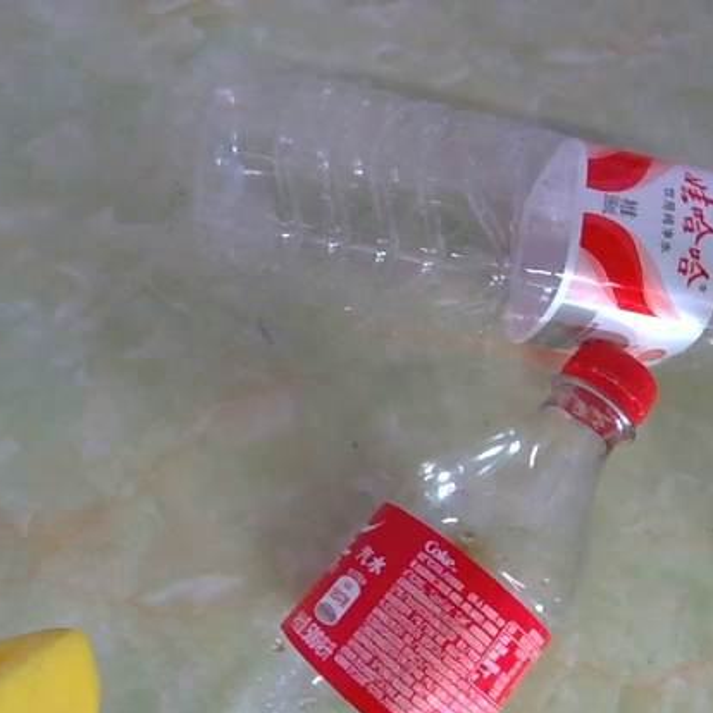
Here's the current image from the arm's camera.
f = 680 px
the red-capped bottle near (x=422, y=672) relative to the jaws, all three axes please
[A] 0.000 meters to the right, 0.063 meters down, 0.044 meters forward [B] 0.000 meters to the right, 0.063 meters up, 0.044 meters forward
[A]
